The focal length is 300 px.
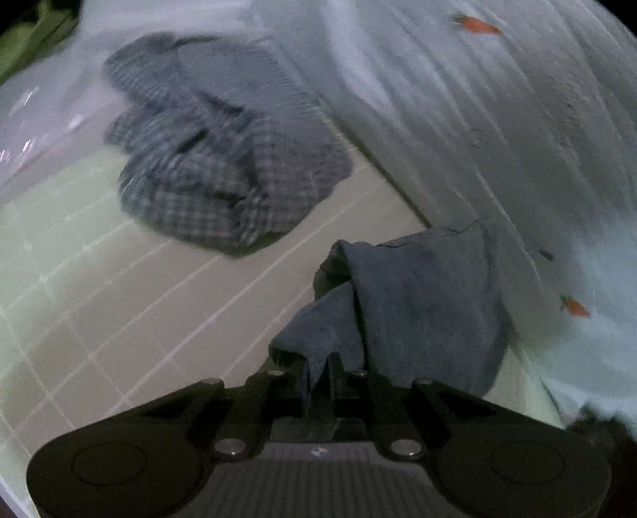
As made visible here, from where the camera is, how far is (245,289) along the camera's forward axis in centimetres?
27.1

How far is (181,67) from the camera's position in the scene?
30.1cm

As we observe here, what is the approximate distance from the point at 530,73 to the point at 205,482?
467mm

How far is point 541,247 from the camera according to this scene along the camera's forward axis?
373 millimetres

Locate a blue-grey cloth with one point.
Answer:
(418, 302)

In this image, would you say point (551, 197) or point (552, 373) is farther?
point (552, 373)

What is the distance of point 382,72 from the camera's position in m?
0.38

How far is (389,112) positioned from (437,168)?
0.12 metres

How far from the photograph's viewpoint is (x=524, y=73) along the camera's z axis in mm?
249

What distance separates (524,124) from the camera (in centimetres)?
29.1

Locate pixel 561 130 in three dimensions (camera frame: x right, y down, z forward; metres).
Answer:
(0.305, -0.201, 0.258)

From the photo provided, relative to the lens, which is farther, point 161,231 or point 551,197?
point 551,197

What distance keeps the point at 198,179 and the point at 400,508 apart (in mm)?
300

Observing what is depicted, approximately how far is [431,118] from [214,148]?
12.21 inches

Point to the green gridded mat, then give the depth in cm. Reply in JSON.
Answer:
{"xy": [119, 318], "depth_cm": 19.1}

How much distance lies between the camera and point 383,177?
51.3 centimetres

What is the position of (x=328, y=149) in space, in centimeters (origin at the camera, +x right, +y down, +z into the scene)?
(0.6, -19.4, 39.9)

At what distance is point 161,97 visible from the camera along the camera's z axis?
0.836 feet

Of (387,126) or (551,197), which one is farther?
(387,126)

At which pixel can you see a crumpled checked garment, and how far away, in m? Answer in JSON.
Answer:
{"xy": [223, 159], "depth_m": 0.283}
